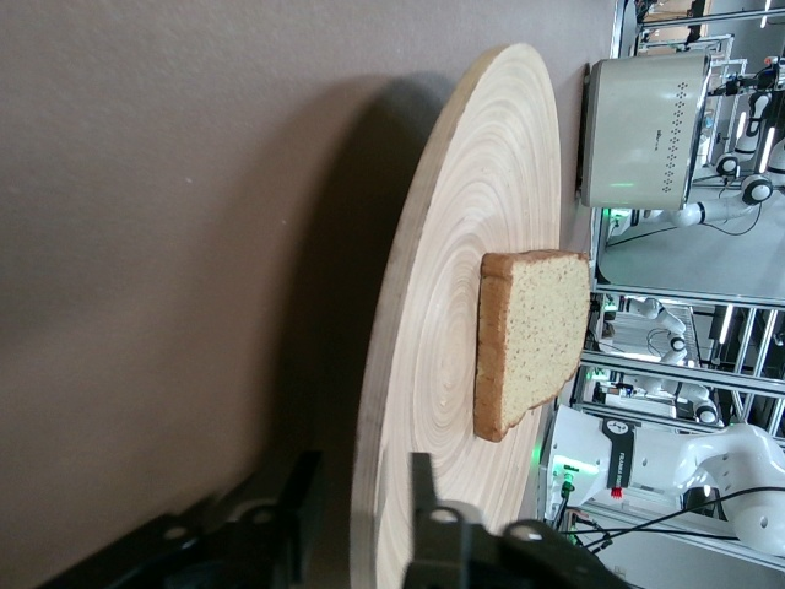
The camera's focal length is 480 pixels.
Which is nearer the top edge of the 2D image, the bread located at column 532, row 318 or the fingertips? the bread located at column 532, row 318
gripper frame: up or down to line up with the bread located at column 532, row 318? up
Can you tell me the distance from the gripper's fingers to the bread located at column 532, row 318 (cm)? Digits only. 17.3
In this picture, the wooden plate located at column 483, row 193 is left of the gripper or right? right
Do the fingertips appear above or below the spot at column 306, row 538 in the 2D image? above
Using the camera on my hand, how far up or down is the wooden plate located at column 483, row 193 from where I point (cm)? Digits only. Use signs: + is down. -10.9
